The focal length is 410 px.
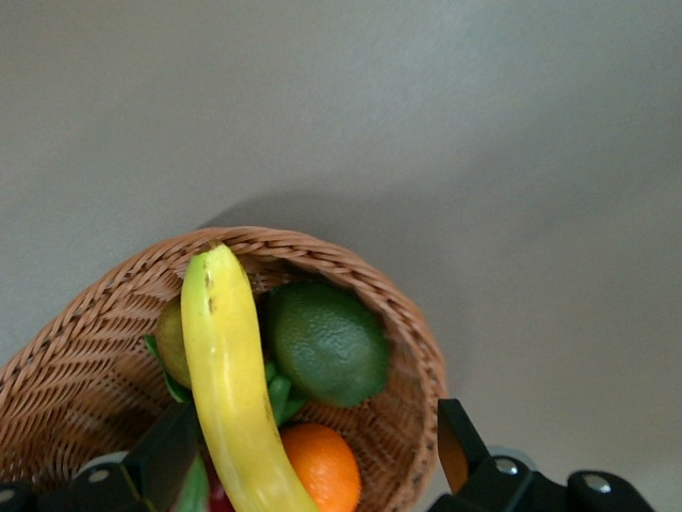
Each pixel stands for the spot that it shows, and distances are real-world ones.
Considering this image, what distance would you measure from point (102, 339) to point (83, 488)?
0.178 meters

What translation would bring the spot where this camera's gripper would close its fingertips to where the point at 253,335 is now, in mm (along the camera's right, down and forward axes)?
(-36, -19, 51)

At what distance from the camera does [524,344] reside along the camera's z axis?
328 mm

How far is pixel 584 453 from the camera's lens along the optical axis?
0.352 m

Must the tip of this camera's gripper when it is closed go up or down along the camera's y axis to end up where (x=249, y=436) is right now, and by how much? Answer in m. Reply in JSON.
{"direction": "down", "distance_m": 0.032}

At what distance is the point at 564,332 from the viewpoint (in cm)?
32.9

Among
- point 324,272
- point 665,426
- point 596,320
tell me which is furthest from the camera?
point 665,426

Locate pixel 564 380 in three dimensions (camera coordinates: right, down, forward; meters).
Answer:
(0.182, 0.101, 0.337)

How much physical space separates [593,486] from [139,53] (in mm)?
315

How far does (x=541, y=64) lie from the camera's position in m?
0.288

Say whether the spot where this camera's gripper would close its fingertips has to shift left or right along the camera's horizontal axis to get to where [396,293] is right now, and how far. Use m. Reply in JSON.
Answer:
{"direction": "right", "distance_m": 0.041}

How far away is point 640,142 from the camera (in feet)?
1.000

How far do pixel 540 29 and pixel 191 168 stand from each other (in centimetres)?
26.0

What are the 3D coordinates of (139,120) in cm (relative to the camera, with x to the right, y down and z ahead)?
(-13.6, -9.2, 27.2)

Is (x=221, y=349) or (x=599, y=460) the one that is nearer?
(x=221, y=349)

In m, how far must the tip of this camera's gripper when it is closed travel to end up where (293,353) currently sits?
0.070

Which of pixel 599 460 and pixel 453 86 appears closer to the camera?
pixel 453 86

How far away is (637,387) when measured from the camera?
345 millimetres

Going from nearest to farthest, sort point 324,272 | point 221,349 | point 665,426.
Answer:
point 221,349
point 324,272
point 665,426

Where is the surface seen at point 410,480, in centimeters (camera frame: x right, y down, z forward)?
(4.4, 14.4, 26.6)

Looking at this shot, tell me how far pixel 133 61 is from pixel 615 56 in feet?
1.088

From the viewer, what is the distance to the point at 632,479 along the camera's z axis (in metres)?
0.362

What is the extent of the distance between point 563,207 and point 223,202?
0.821 ft

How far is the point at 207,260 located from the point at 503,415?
273 mm

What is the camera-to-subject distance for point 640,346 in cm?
33.7

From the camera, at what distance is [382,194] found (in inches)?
11.64
